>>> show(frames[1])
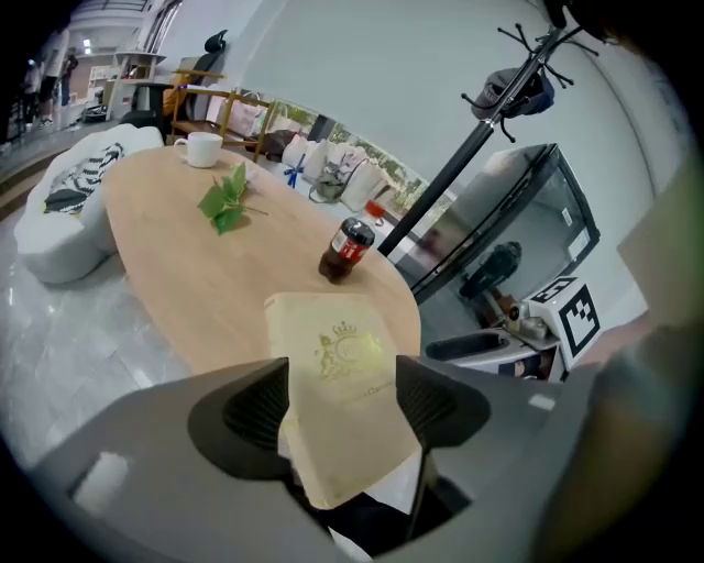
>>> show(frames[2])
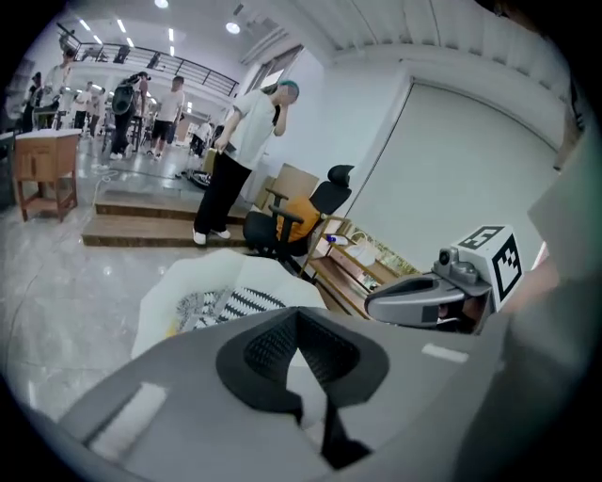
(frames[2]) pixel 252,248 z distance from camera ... 1518 millimetres
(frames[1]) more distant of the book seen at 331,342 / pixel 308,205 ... pixel 308,205
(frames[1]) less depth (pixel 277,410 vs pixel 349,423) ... pixel 277,410
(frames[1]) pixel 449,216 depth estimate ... 641 millimetres
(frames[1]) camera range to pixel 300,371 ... 146 millimetres
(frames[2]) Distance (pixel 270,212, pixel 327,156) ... 932 millimetres
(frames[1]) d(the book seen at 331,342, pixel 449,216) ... 741 millimetres
